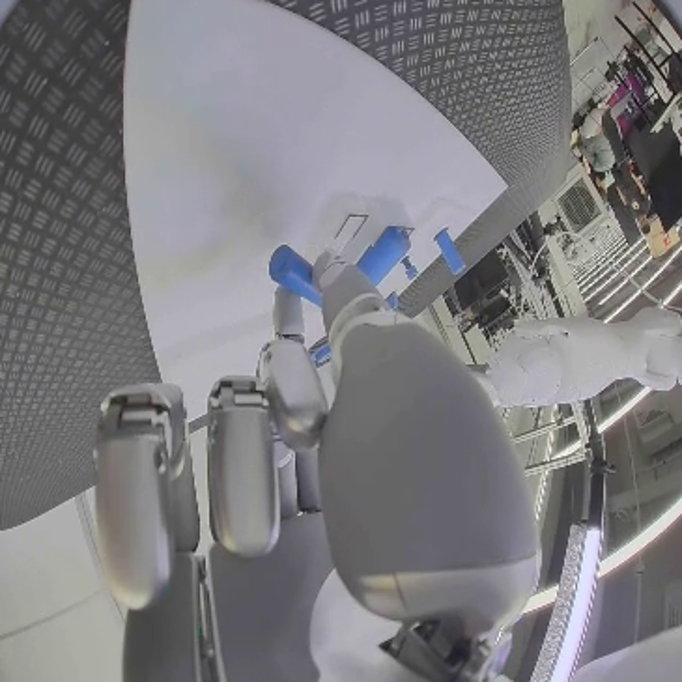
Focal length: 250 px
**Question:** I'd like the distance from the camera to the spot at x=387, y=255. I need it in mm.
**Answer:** 187 millimetres.

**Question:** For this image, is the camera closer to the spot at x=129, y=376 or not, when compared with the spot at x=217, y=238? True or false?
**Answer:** False.

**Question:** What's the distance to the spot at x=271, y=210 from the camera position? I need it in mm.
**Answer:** 130 millimetres.

